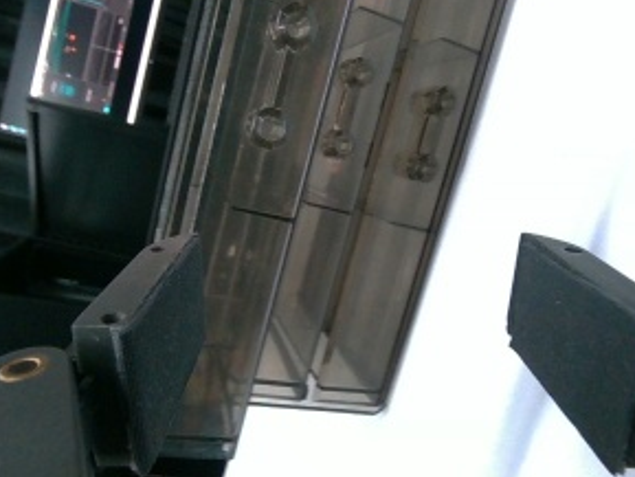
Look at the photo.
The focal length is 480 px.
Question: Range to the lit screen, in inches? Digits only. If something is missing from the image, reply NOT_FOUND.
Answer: 54.0

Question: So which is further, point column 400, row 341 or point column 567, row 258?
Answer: point column 400, row 341

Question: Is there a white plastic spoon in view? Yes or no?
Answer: No.

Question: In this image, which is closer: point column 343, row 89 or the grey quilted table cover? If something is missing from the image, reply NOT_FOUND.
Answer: NOT_FOUND

